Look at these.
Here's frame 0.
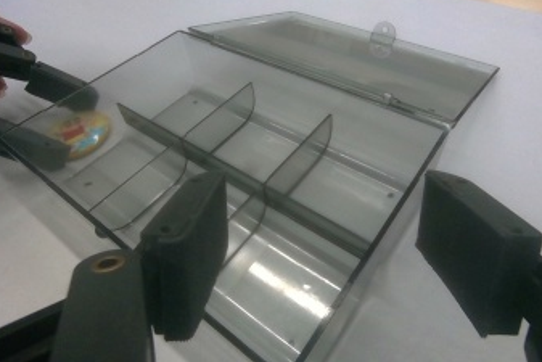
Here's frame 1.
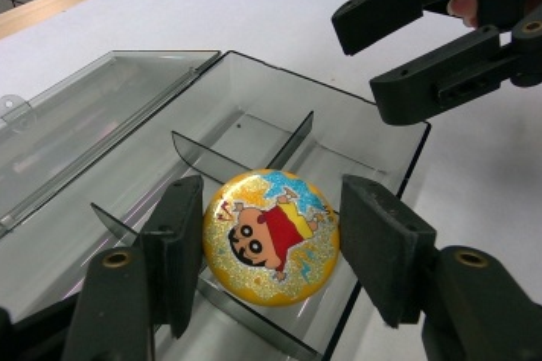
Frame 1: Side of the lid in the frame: left.
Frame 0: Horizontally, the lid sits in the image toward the right.
